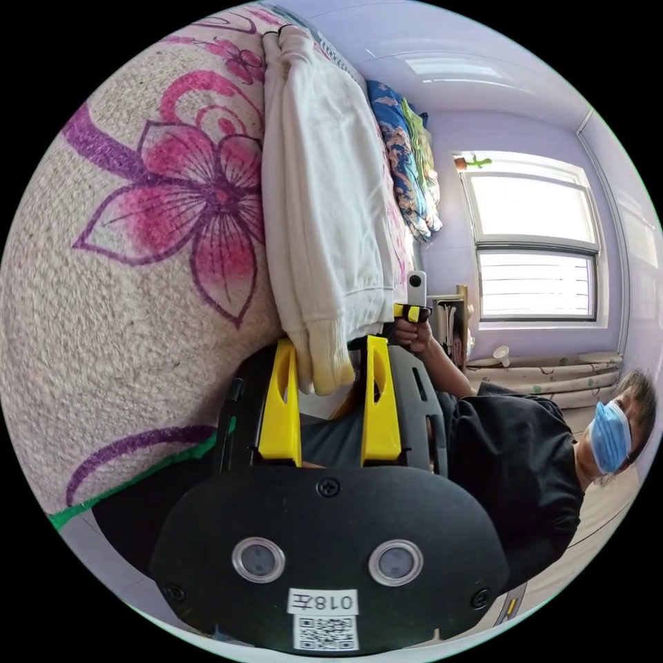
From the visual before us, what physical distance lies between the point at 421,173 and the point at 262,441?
125.3 centimetres

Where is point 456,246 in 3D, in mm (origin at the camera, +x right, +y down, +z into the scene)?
(931, -688, 1209)

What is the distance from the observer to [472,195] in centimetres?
104.6

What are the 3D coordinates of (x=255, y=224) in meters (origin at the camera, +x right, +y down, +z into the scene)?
(-0.048, -0.070, 0.103)

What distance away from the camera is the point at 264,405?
0.258 feet

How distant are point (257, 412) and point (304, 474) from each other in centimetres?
3.5

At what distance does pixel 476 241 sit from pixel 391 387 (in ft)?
5.734

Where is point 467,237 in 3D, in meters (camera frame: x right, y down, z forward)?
(1.008, -0.757, 1.144)

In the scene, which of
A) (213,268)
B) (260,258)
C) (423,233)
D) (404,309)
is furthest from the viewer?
(423,233)

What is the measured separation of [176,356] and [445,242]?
1655mm

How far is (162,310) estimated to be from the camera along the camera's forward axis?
6.4 centimetres

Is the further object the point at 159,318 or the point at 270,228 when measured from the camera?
the point at 270,228

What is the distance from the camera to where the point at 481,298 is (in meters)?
1.393

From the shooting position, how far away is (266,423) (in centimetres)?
7.1

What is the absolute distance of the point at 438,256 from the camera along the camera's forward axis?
1.290 m

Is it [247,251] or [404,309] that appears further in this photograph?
[404,309]

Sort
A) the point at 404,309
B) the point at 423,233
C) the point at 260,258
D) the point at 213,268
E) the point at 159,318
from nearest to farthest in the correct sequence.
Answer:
the point at 159,318 < the point at 213,268 < the point at 260,258 < the point at 404,309 < the point at 423,233

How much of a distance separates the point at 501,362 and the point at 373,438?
172.7 centimetres

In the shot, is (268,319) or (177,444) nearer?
(177,444)

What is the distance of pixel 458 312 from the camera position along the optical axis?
3.342 feet

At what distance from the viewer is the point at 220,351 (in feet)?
0.314

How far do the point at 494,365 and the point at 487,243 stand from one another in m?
0.979

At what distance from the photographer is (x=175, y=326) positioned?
0.233 feet
